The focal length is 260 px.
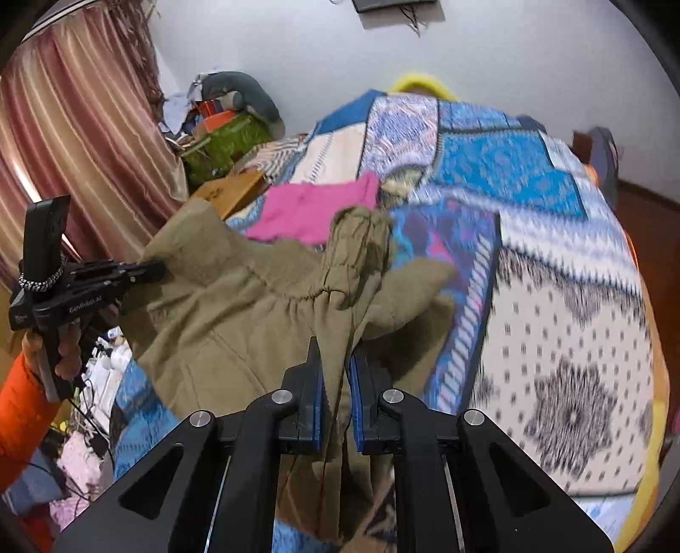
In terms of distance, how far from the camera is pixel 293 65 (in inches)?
44.59

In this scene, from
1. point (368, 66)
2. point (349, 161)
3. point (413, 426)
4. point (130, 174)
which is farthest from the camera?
point (130, 174)

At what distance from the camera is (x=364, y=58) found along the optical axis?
3.277ft

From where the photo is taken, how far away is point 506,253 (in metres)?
0.214

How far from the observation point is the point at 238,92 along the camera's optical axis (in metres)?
1.216

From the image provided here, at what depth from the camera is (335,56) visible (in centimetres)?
103.2

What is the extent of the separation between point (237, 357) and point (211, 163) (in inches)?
62.29

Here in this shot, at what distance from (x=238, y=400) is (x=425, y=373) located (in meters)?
0.137

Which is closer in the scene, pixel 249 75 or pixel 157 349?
pixel 157 349

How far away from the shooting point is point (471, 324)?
193 mm

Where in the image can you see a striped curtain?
(85,127)

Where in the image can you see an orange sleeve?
[21, 421]

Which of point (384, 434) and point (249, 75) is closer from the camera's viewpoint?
point (384, 434)

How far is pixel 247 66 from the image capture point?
1180 millimetres

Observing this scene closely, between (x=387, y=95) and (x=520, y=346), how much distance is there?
70.5 centimetres

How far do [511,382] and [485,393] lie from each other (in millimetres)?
27

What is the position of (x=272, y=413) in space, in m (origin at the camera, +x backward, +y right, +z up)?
(-0.068, -0.017, -0.038)

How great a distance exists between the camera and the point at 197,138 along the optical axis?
1.273 meters

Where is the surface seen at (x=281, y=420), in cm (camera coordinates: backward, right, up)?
(-6.9, -1.5, -4.1)
